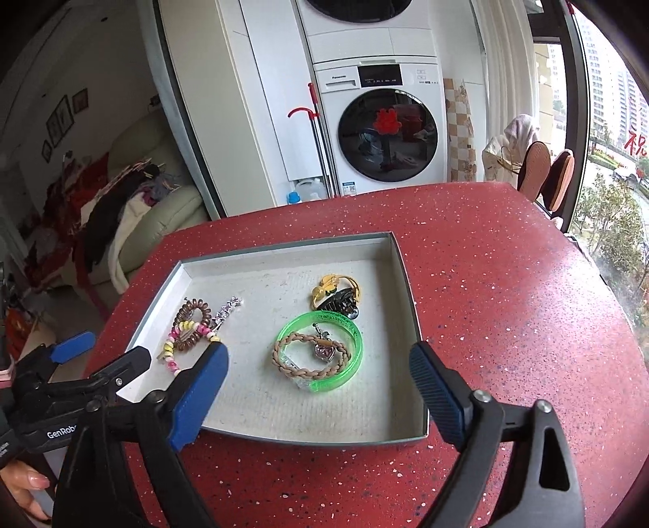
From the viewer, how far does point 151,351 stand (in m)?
0.24

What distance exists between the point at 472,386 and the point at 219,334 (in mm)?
246

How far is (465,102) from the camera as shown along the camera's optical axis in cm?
86.8

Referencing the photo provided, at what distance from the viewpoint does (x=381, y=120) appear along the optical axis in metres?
0.98

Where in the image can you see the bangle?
(321, 353)

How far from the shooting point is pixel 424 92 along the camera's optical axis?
2.770ft

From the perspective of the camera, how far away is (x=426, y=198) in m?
0.37

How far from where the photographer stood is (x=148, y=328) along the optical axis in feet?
0.81

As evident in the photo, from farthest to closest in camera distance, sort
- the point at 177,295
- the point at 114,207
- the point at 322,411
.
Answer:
the point at 114,207
the point at 177,295
the point at 322,411

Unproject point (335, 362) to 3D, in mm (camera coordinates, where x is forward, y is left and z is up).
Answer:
(197, -15, -70)

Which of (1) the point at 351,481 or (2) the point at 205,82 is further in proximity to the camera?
(2) the point at 205,82

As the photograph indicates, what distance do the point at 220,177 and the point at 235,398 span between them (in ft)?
3.38

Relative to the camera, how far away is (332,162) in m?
1.11

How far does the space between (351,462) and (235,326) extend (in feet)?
0.58

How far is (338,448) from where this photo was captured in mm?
149

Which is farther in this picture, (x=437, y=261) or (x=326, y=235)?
(x=326, y=235)

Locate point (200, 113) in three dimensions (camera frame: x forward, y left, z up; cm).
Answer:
(77.3, 47.4, 66.8)

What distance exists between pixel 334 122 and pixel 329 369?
3.800 feet

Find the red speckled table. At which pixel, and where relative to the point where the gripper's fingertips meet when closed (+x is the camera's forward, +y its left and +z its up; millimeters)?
(507, 284), offset (86, -207, 28)
